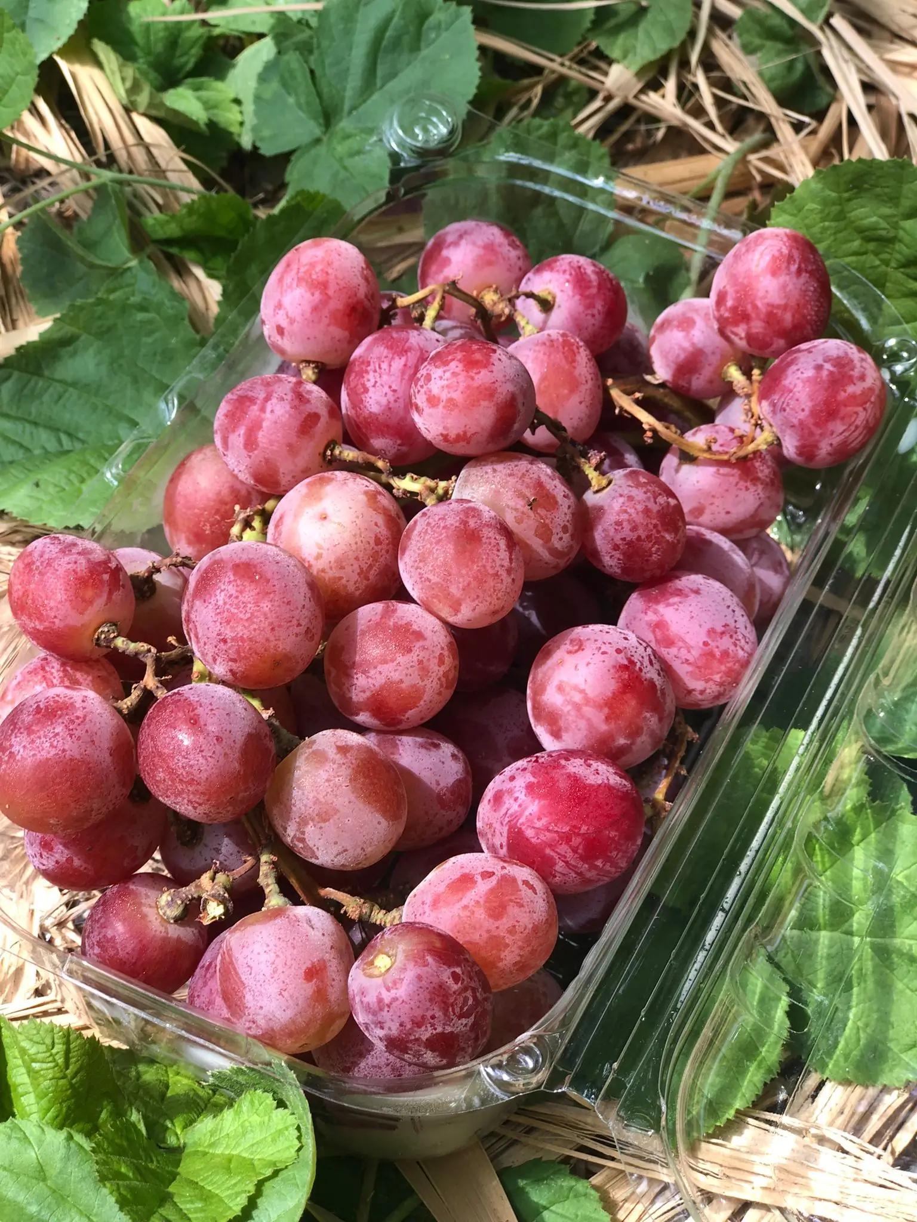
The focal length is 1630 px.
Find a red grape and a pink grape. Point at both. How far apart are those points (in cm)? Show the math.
Red grape: at (489, 914), depth ≈ 25.1 cm
Pink grape: at (564, 819), depth ≈ 26.0 cm
Difference across the image ≈ 1.8 cm
Depth difference = 26.0 - 25.1 = 0.9 cm
Distance = √(difference across the image² + depth difference²) = √(1.8² + 0.9²) = 2.0 cm
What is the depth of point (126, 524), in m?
0.34
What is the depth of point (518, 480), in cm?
27.7
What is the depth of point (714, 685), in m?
0.29
